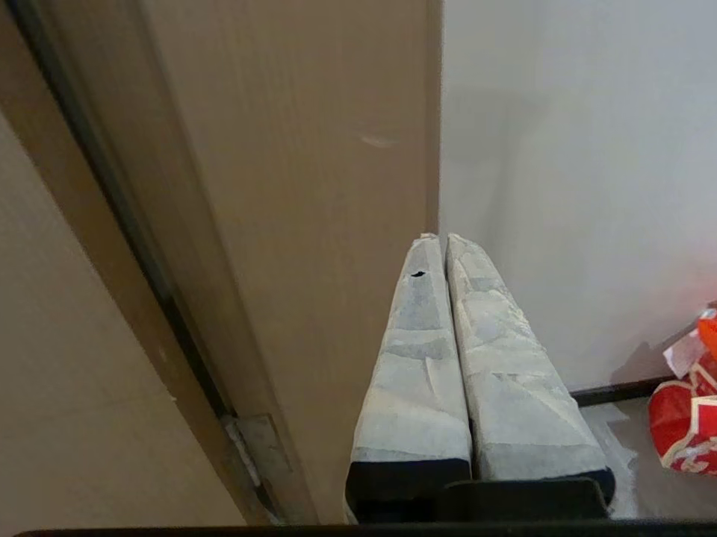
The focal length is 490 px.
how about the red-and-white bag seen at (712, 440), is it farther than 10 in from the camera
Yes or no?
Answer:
yes
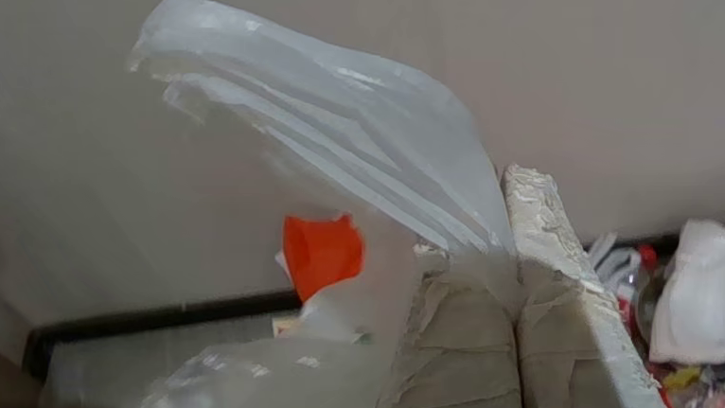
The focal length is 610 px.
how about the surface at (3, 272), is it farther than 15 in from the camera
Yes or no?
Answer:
yes
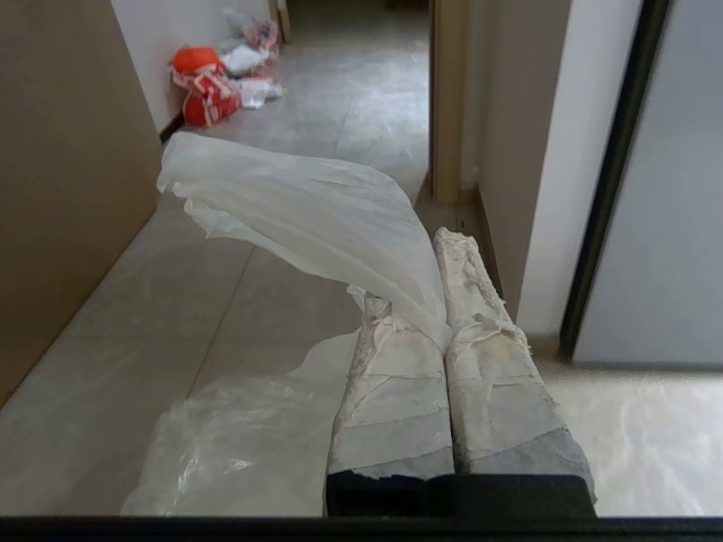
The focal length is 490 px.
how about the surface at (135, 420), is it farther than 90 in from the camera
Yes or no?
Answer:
no
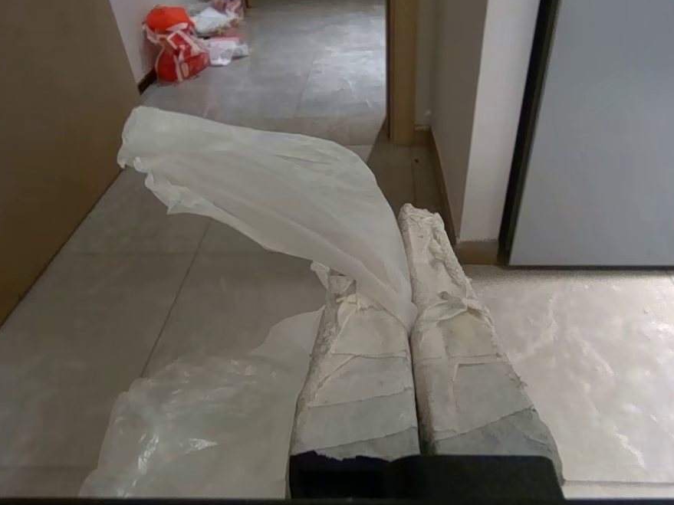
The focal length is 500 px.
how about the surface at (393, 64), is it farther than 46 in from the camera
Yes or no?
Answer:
yes
